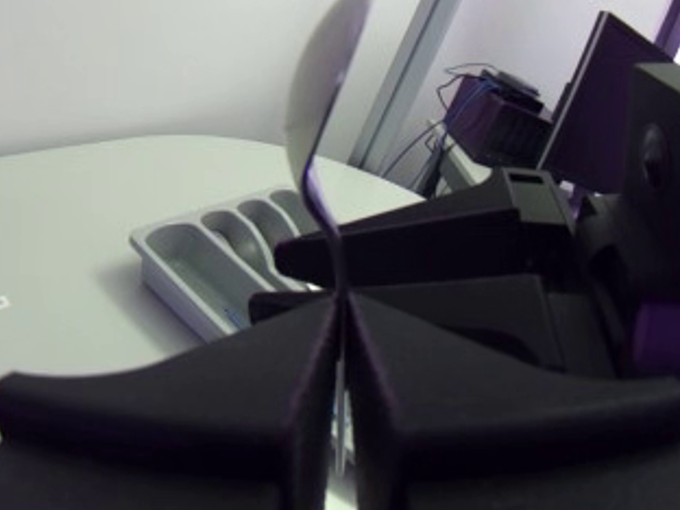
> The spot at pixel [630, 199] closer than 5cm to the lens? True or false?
false
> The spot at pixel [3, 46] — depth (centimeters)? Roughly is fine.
approximately 49cm
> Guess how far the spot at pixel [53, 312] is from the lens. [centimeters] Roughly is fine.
approximately 43cm
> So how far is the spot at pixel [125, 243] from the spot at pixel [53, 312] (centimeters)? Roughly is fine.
approximately 15cm
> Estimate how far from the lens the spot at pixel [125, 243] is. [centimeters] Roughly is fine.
approximately 56cm
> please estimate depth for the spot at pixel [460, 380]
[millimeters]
approximately 56mm
